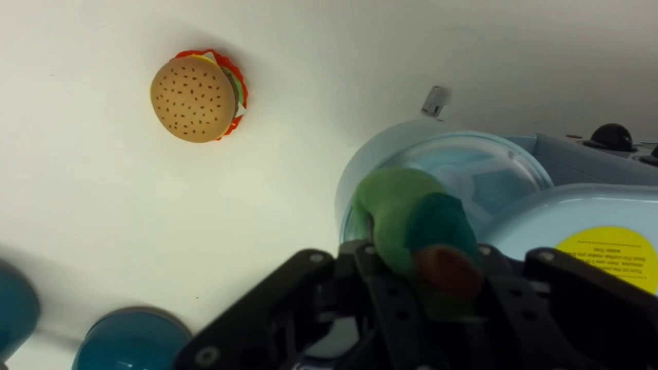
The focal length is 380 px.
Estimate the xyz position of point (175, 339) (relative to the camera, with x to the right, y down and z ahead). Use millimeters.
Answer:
(-166, 165, 403)

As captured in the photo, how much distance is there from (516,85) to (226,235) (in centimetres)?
32.4

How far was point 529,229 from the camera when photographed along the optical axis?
0.182m

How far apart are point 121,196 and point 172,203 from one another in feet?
0.161

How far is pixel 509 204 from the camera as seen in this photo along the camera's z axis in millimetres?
207

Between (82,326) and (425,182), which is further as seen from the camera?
(82,326)

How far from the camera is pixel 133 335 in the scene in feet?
1.257

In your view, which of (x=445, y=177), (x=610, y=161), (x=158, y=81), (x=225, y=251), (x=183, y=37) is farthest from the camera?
(x=225, y=251)

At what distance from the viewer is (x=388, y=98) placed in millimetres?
358

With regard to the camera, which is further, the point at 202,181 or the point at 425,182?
the point at 202,181

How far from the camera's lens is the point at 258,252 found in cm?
40.0

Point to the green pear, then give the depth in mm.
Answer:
(401, 205), 140 mm

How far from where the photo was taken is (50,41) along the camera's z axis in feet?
1.072

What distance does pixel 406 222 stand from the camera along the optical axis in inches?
5.15

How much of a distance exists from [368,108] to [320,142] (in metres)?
0.057

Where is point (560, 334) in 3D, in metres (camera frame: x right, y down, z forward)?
(0.050, 0.032, 0.082)

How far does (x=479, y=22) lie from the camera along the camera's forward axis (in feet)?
1.125

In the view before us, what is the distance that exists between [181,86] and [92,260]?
22.9cm
